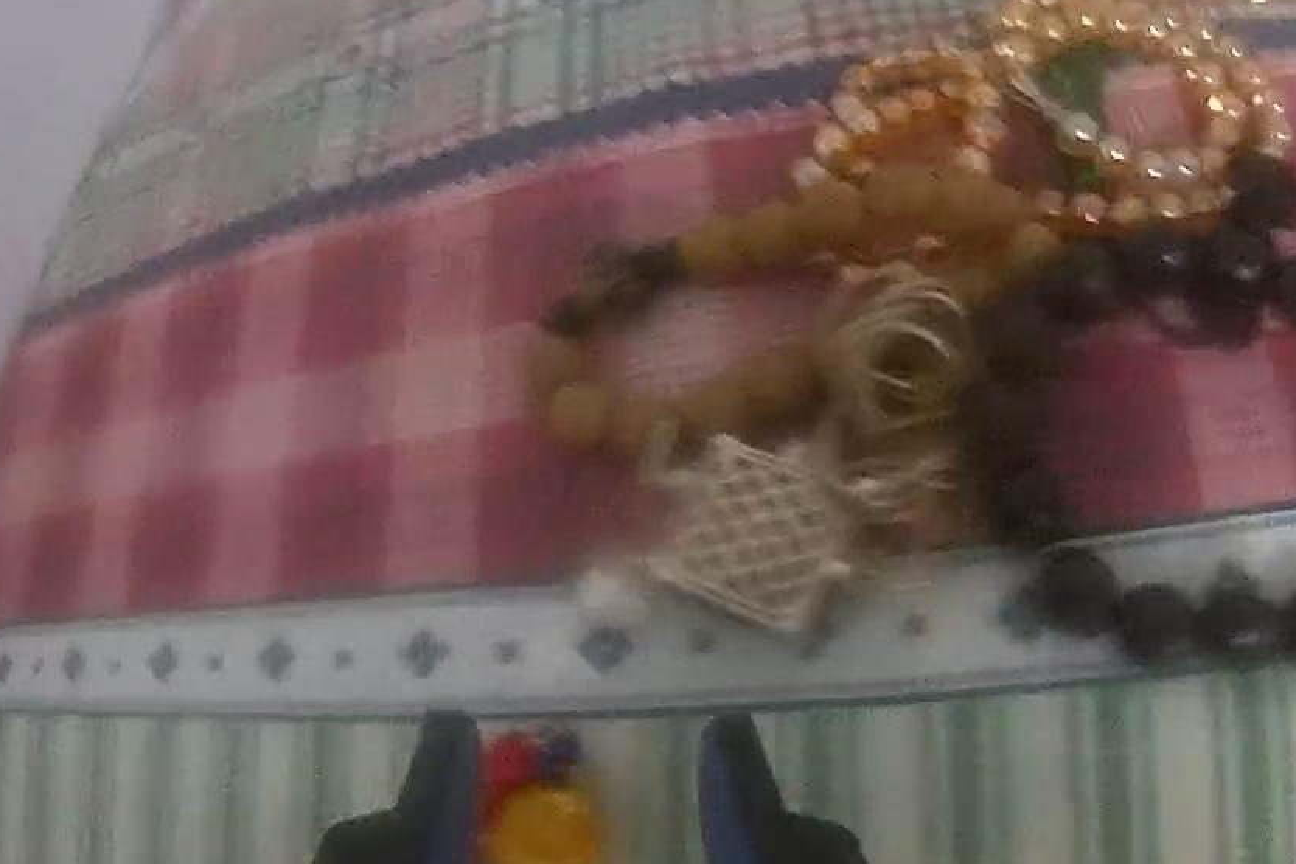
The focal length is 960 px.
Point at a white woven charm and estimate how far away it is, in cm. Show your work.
Position in the image: (760, 543)
Endpoints: (673, 519), (855, 549)
Span in pixels = sqrt((855 - 673)**2 + (549 - 519)**2) = 184 px
Real span ~ 2.8 cm
Depth = focal length * real span / span in pixels = 960 * 2.8 / 184 = 14.6 cm
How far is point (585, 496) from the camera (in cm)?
16.0
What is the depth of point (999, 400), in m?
0.13
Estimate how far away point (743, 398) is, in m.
0.15
